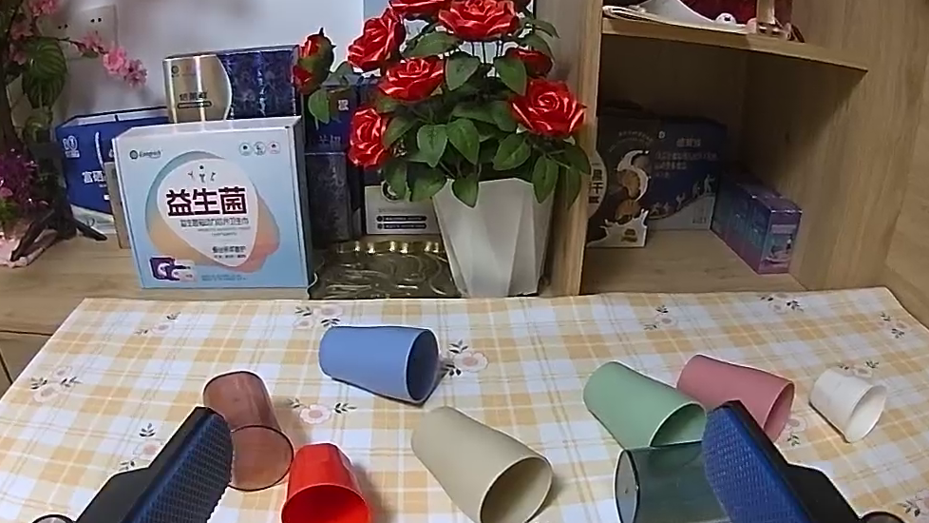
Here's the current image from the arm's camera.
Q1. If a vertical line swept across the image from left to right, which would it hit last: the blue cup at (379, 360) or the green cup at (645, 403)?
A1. the green cup

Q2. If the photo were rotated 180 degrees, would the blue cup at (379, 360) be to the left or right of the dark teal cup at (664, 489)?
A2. right

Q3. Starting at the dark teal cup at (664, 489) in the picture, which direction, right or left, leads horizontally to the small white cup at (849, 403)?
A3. right

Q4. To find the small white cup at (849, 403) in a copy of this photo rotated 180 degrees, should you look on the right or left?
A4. left

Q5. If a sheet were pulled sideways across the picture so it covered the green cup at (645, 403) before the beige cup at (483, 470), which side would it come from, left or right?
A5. right

